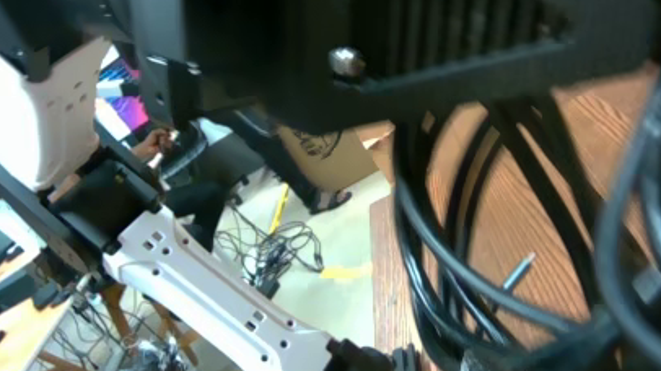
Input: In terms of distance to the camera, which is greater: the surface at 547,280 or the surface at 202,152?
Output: The surface at 202,152 is the more distant one.
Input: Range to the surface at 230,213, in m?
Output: Estimated at 3.74 m.
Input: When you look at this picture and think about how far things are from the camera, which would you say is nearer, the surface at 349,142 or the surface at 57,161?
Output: The surface at 57,161 is the nearer one.
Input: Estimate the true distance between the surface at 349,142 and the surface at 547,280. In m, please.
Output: Looks like 2.48 m.
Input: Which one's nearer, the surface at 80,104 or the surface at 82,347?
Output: the surface at 80,104
